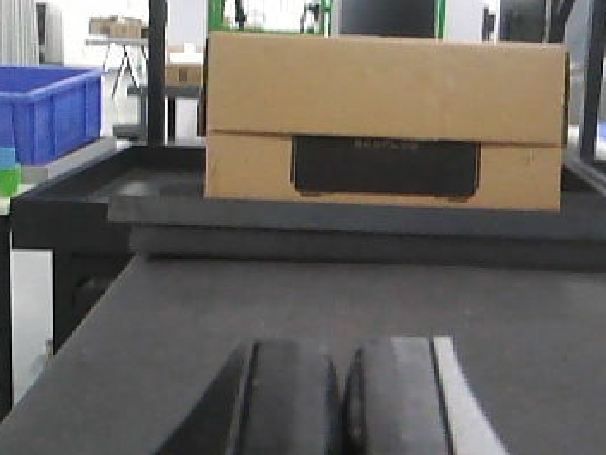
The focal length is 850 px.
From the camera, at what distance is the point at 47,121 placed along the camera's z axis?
1.77 m

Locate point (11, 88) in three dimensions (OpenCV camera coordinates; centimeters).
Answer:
(-70.2, -33.6, 204.7)

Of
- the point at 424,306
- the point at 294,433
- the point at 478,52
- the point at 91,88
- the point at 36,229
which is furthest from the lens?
the point at 91,88

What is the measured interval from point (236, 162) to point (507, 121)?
36.0cm

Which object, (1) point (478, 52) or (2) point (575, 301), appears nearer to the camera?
(2) point (575, 301)

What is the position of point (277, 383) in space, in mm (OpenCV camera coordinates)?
(-3, 18, 101)

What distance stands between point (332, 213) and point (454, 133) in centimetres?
19.1

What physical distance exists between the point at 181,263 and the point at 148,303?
0.15 metres

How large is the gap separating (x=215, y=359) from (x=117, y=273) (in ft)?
2.85

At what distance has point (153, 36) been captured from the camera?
209.5cm

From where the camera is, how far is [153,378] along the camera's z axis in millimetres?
781

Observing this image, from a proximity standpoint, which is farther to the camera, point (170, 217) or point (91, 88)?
point (91, 88)

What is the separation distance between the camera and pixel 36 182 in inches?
68.00

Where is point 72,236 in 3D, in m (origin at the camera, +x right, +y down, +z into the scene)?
(-0.417, 0.014, 1.561)

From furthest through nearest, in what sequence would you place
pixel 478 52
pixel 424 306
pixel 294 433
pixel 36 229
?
pixel 36 229 → pixel 478 52 → pixel 424 306 → pixel 294 433

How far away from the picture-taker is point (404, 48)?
3.535 ft

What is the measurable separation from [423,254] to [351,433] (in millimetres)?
1030

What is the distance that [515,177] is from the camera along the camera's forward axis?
1107 millimetres

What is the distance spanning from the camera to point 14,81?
2.04 metres

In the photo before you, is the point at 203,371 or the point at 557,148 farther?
the point at 557,148

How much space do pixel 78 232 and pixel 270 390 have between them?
1514 millimetres

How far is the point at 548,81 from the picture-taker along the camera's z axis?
1.08 meters

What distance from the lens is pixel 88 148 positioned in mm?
1973
